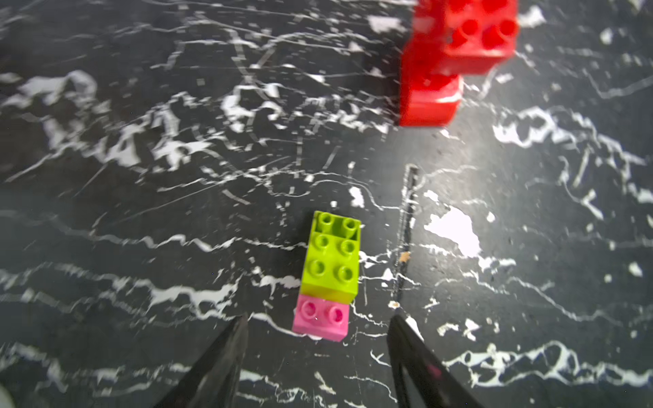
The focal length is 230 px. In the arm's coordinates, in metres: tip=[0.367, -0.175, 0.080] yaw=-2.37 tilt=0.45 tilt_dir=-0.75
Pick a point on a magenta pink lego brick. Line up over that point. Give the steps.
Magenta pink lego brick: at (320, 316)
Spot straight below the gripper: (320, 294)
Error right in the picture ≈ -0.001 m
Error up in the picture ≈ -0.013 m
Picture right, in the arm's axes = (cos(yaw), sin(yaw)) = (cos(-2.37), sin(-2.37)) = (-0.717, -0.697)
Picture up, in the arm's axes = (-sin(yaw), cos(yaw)) = (0.697, -0.717)
Move = error right × picture right + error up × picture up = -0.001 × (-0.717, -0.697) + (-0.013) × (0.697, -0.717) = (-0.008, 0.010) m
New position = tip + move = (0.367, -0.175) + (-0.008, 0.010) = (0.359, -0.165) m
Length of the move = √((-0.008)² + 0.010²) = 0.013 m
Lined up before moving (within 0.02 m)? 0.013 < 0.02, so yes
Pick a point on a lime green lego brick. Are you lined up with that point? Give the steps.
Lime green lego brick: at (330, 276)
Spot straight below the gripper: (320, 294)
Error right in the picture ≈ 0.006 m
Error up in the picture ≈ 0.010 m
Picture right, in the arm's axes = (cos(yaw), sin(yaw)) = (cos(-2.37), sin(-2.37)) = (-0.717, -0.697)
Picture up, in the arm's axes = (-sin(yaw), cos(yaw)) = (0.697, -0.717)
Move = error right × picture right + error up × picture up = 0.006 × (-0.717, -0.697) + 0.010 × (0.697, -0.717) = (0.003, -0.011) m
New position = tip + move = (0.367, -0.175) + (0.003, -0.011) = (0.370, -0.186) m
Length of the move = √(0.003² + (-0.011)²) = 0.011 m
Lined up (within 0.02 m)? 0.011 < 0.02, so yes
